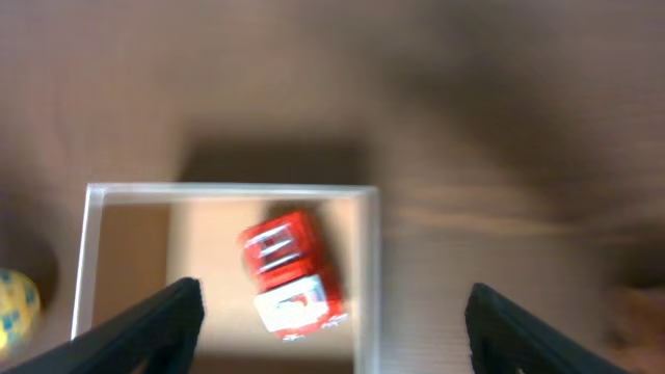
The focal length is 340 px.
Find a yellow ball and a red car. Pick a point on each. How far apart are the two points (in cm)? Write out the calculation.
Yellow ball: at (19, 296), depth ≈ 27.9 cm
Red car: at (298, 304), depth ≈ 23.0 cm
Difference in the image plane ≈ 23.8 cm
Depth difference = 27.9 - 23.0 = 4.9 cm
Distance = √(difference in the image plane² + depth difference²) = √(23.8² + 4.9²) = 24.3 cm
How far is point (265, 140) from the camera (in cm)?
31.6
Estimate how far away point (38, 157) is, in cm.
33.0
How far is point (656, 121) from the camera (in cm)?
29.4
